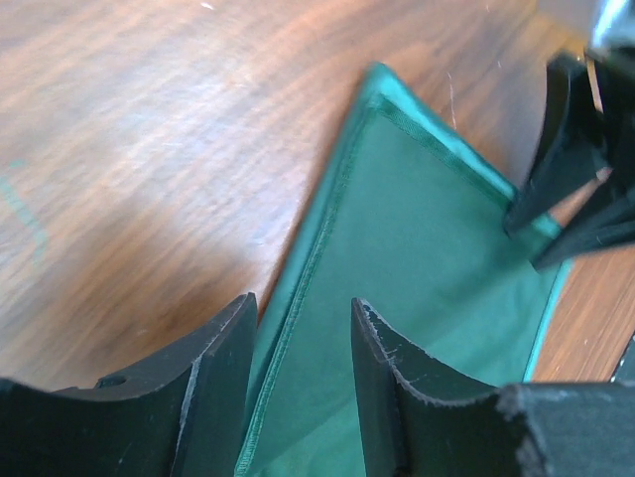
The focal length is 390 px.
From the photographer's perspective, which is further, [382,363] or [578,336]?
[578,336]

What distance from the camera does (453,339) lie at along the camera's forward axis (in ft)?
0.875

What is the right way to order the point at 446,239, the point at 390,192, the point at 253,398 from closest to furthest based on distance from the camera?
1. the point at 253,398
2. the point at 390,192
3. the point at 446,239

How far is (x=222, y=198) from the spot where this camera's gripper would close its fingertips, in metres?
0.069

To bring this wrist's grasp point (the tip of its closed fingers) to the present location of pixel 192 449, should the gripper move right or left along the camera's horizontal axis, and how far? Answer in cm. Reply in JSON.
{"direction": "left", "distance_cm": 1.7}

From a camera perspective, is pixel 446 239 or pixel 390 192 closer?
pixel 390 192

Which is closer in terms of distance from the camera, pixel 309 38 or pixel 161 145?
pixel 161 145

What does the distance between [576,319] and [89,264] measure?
0.386m

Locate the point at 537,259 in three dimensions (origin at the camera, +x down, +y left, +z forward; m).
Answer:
(0.012, -0.145, 0.260)

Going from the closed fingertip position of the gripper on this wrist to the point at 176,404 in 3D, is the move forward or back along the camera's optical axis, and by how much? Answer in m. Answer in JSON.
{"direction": "back", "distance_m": 0.084}

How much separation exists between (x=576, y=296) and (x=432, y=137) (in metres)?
0.227

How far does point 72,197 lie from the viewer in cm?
15.3

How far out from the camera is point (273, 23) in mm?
189

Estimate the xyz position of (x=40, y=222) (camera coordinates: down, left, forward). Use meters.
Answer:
(-0.008, 0.110, 0.148)

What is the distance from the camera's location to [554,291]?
32.1 cm

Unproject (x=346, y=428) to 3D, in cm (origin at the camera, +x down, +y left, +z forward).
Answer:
(11.1, -1.3, 22.8)

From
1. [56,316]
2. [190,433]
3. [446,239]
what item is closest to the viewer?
[190,433]

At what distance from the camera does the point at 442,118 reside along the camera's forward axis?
0.249 metres

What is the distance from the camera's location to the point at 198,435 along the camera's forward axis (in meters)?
0.077

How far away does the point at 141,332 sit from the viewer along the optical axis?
0.554ft

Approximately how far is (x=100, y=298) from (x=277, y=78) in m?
0.130

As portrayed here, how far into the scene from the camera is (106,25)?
0.154 metres

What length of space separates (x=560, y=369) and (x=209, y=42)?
0.374 metres

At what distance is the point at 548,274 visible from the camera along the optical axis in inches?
12.29

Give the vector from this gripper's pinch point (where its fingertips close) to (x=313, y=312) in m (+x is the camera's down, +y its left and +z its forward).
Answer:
(0.014, -0.002, 0.062)

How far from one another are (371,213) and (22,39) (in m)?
0.172
